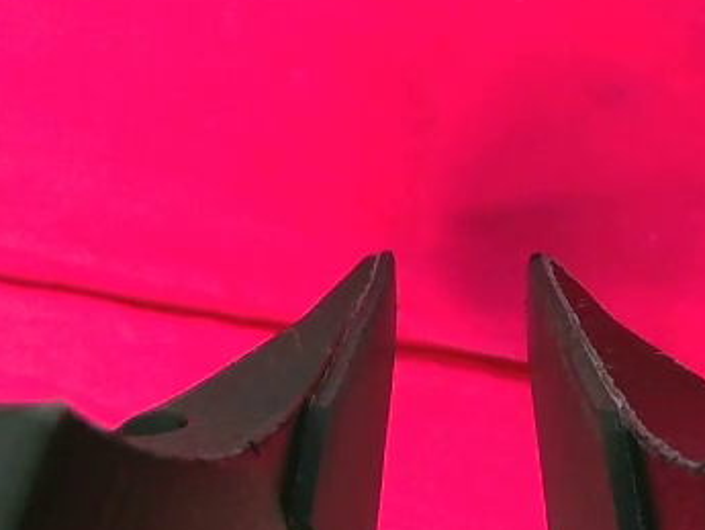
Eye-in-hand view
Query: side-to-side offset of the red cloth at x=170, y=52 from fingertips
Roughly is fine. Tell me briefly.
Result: About 60 millimetres left, I think.
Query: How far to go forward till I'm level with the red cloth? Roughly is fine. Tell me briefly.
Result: 44 millimetres more.
